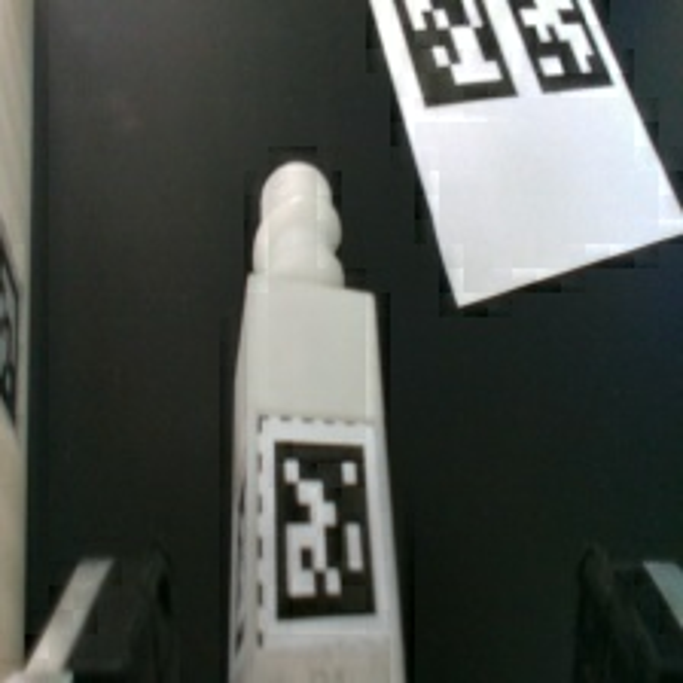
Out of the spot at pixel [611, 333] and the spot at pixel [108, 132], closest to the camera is the spot at pixel [108, 132].
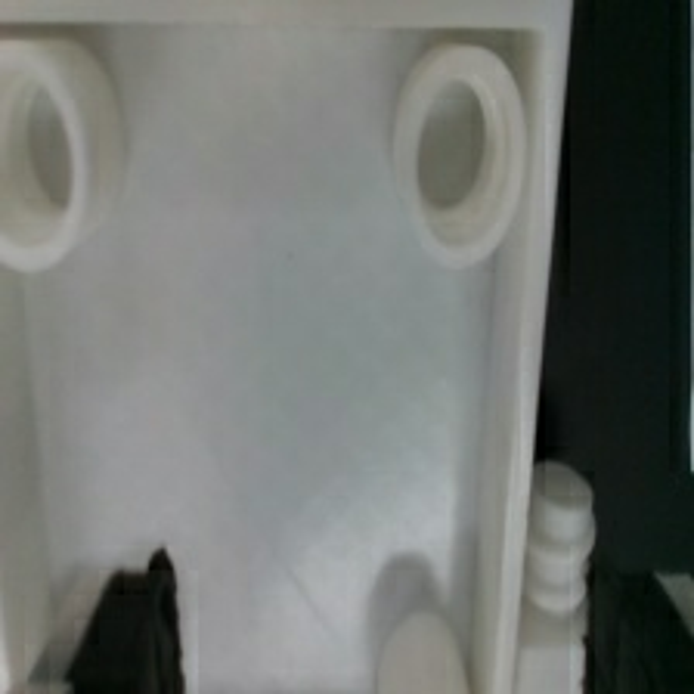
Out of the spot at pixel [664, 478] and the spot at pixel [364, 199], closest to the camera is the spot at pixel [364, 199].
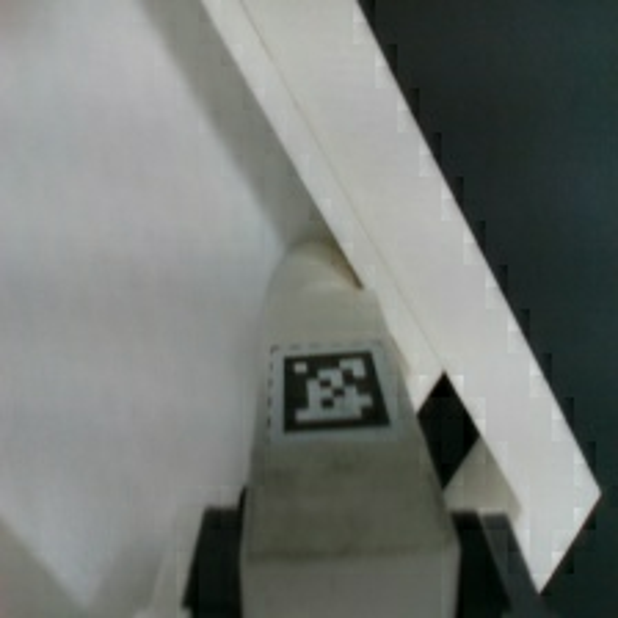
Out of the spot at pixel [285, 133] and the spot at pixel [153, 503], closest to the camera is the spot at pixel [285, 133].
